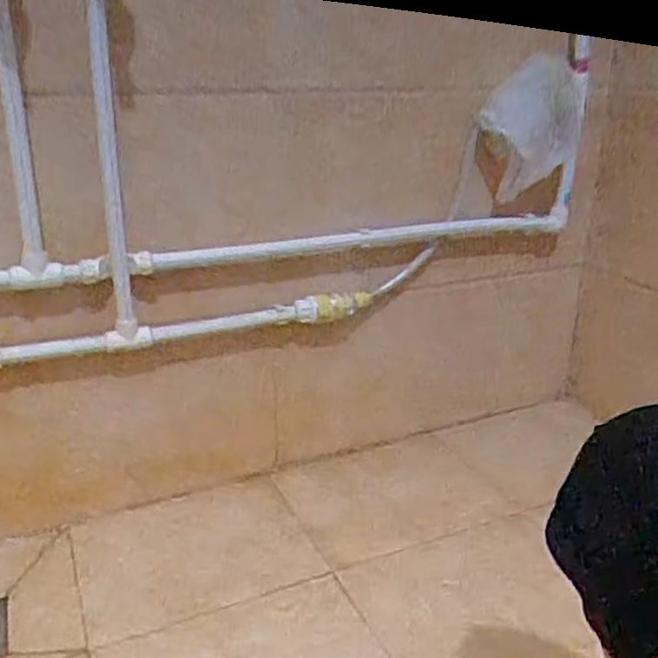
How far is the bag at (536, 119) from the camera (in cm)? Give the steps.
Edge pixels: (529, 57), (529, 188)
Actual size ~ 19.1 cm
Size in pixels = 188 - 57 = 131 px
Focal length ~ 690 px
Depth = focal length * actual size / size in pixels = 690 * 19.1 / 131 = 100.6 cm
